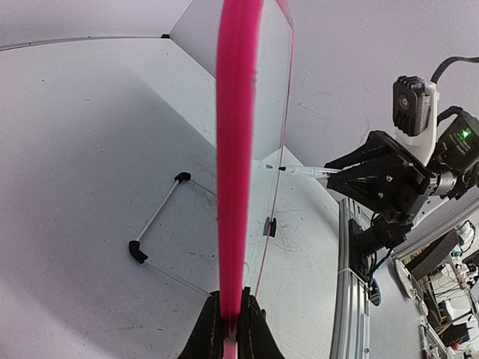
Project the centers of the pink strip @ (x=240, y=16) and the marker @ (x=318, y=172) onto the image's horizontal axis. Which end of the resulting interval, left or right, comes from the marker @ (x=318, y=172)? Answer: right
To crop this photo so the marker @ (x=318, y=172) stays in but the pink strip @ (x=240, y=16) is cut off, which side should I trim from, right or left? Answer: left
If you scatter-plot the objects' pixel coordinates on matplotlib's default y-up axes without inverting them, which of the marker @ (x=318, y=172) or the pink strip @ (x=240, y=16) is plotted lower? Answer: the pink strip
